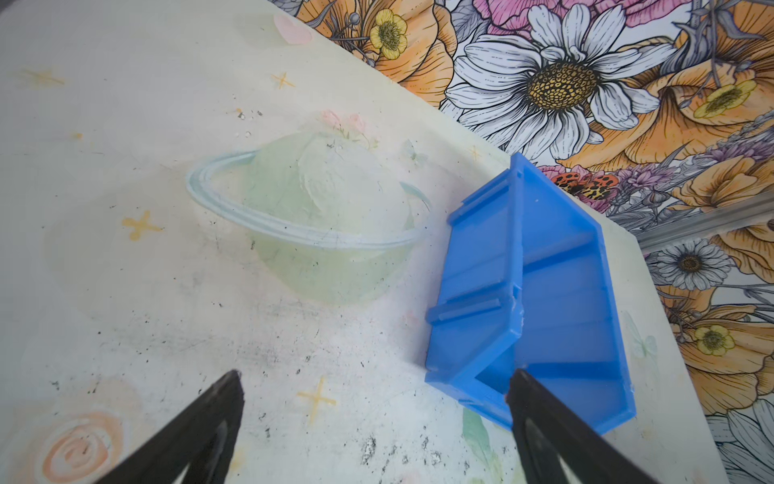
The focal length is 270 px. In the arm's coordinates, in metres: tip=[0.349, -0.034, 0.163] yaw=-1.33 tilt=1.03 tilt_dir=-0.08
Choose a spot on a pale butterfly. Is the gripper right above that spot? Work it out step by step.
Pale butterfly: at (406, 150)
Going straight down, the gripper lands at: (284, 390)
Gap right in the picture ≈ 0.131 m
Gap up in the picture ≈ 0.285 m
Picture right, in the arm's axes = (cos(yaw), sin(yaw)) = (cos(-1.33), sin(-1.33)) = (0.238, -0.971)
Picture up, in the arm's axes = (-sin(yaw), cos(yaw)) = (0.971, 0.238)
Move = gap right · picture right + gap up · picture up = 0.131 · (0.238, -0.971) + 0.285 · (0.971, 0.238) = (0.308, -0.059) m
Goal = tip + move = (0.349, -0.034) + (0.308, -0.059) = (0.657, -0.093) m
Length of the move = √(0.308² + (-0.059)²) = 0.314 m
Lined up (within 0.02 m)? 0.314 ≥ 0.02, so no
